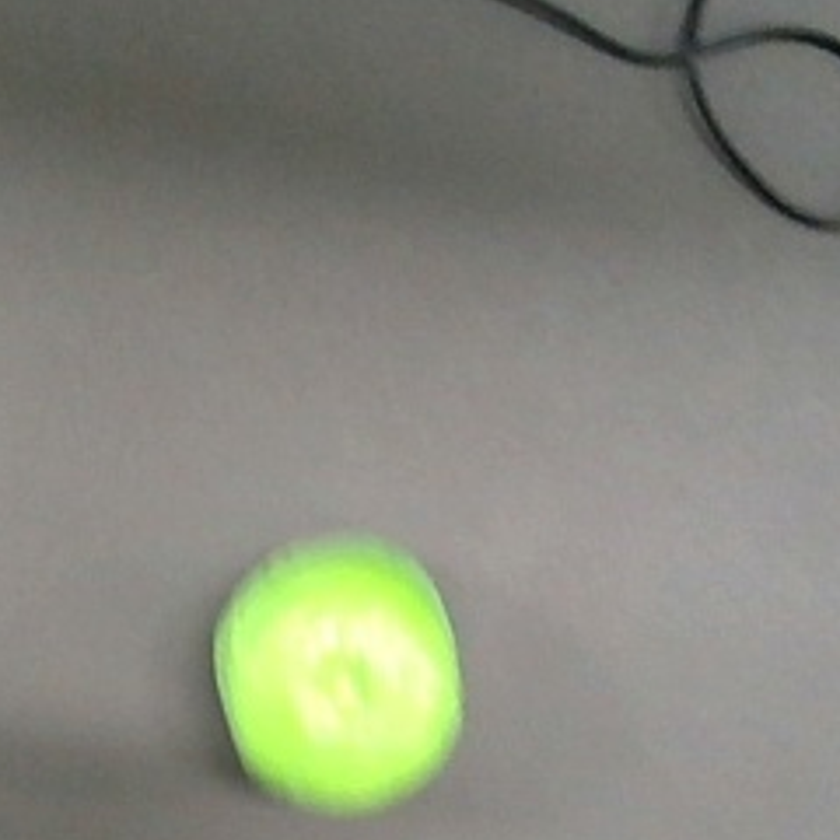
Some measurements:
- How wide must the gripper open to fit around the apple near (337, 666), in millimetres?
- 63 mm.
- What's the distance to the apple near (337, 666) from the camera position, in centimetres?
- 34.3 cm.
